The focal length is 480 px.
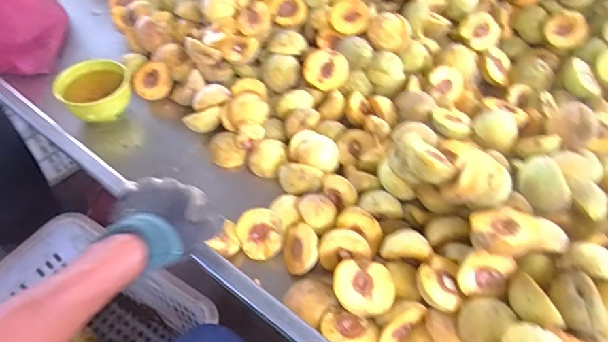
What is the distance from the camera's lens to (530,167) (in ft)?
1.87

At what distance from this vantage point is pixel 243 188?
0.69 meters

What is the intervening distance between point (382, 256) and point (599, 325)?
22.6 cm

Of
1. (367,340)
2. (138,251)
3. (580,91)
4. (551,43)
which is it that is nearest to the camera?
(138,251)

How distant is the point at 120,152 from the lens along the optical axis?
0.74 meters

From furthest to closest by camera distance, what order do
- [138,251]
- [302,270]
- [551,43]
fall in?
[551,43] → [302,270] → [138,251]

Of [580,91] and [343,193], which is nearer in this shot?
[343,193]

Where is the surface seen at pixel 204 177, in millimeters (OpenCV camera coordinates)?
(-147, 9, 705)

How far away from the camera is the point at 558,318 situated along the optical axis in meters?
0.45

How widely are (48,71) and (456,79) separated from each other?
2.336 feet

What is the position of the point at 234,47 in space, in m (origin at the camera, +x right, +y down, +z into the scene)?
(-0.110, -0.197, 0.763)

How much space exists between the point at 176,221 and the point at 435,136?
1.183 ft

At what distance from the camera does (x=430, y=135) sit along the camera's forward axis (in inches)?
25.37

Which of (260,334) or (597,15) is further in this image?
(260,334)

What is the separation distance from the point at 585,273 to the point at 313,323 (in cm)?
28.4

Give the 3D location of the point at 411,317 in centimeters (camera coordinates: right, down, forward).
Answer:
(11.3, 15.5, 50.4)

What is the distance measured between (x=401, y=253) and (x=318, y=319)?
0.12m

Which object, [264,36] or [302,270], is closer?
[302,270]

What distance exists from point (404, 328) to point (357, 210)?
0.489 ft

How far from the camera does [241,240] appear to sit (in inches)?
23.70

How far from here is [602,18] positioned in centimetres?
80.6

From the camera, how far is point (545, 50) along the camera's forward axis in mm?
846

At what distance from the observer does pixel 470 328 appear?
0.49m
